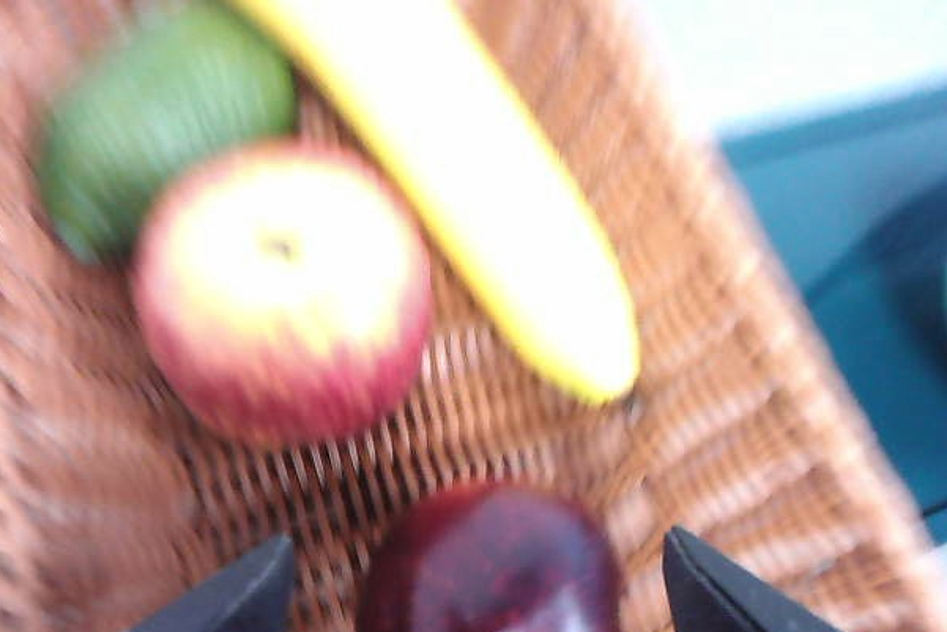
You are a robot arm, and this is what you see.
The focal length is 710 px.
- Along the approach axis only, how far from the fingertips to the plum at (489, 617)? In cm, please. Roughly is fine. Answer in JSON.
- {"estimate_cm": 1}
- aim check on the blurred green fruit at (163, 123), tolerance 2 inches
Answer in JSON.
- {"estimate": false}
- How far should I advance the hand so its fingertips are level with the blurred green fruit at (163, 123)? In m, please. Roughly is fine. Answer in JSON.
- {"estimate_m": 0.09}
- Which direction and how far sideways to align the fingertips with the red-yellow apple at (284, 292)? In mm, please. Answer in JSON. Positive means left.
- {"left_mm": 43}
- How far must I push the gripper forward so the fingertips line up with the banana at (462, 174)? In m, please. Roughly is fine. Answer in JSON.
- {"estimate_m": 0.10}
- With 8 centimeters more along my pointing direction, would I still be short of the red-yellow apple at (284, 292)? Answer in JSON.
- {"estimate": false}
